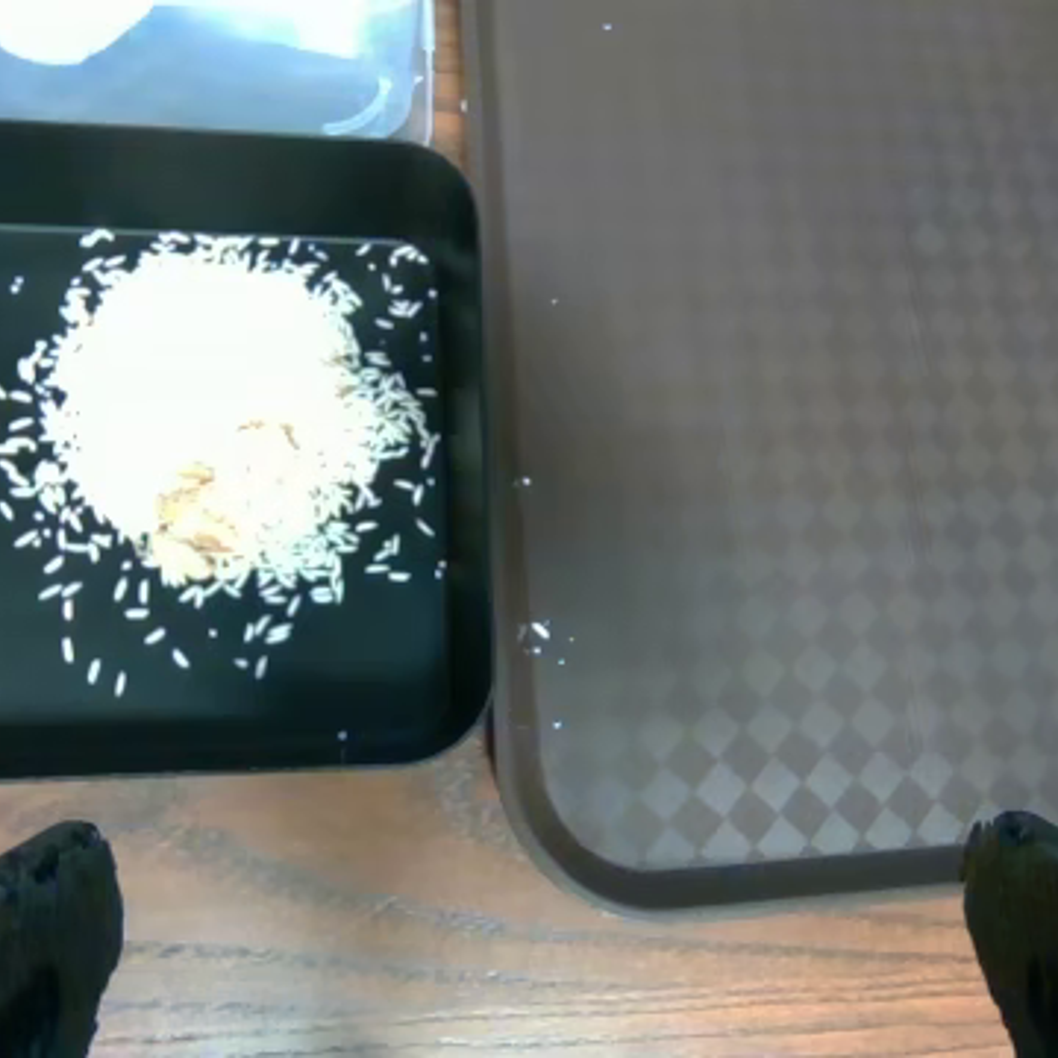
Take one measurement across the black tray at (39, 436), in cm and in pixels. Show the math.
Real size ≈ 19.0 cm
Edges: (39, 127), (39, 774)
Apparent size = 774 - 127 = 647 px
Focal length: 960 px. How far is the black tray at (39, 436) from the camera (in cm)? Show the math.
Depth = focal length × real size / apparent size = 960 × 19.0 / 647 = 28.2 cm
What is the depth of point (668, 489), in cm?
31.8
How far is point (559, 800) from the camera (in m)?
0.29
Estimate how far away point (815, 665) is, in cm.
30.9
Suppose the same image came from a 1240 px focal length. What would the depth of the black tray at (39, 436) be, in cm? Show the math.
Depth = focal length × real size / apparent size = 1240 × 19.0 / 647 = 36.4 cm
